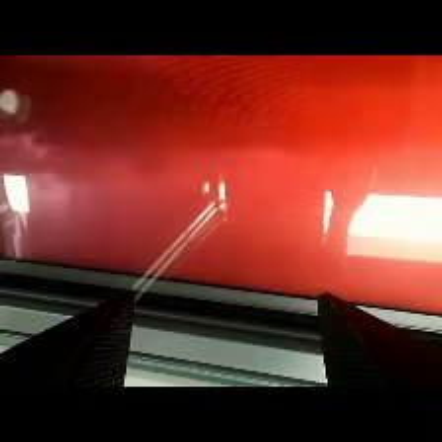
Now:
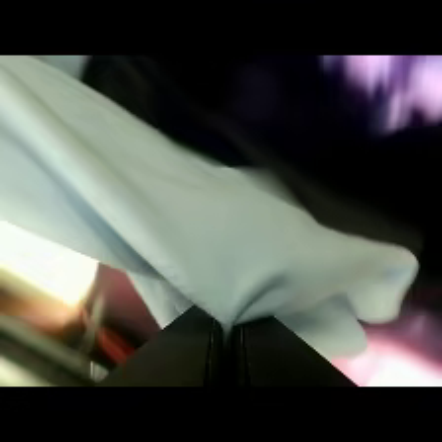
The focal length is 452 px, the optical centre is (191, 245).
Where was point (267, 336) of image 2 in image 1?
on the gripper
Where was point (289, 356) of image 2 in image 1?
on the gripper
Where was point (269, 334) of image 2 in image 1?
on the gripper
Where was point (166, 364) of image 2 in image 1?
on the gripper
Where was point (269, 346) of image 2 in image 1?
on the gripper
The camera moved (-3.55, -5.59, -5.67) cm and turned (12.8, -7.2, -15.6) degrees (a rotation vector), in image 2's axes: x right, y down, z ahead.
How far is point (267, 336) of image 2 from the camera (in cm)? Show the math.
In image 1: it moves with the camera, so can't triangulate
Depth ≈ 13.0 cm
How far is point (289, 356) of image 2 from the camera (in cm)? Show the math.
In image 1: it moves with the camera, so can't triangulate
Depth ≈ 11.6 cm
